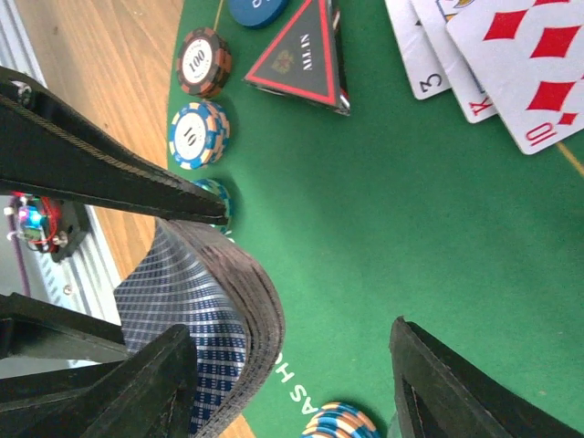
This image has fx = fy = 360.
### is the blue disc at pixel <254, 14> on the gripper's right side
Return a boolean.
false

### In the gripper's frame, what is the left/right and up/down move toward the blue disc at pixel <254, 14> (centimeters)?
You'd move 2.3 cm to the left and 8.8 cm up.

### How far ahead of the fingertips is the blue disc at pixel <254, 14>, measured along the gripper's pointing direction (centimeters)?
I'd say 16.0 cm.

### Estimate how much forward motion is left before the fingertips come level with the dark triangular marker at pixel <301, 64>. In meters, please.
That'd be 0.122 m.

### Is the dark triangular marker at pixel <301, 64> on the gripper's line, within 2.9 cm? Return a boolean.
false

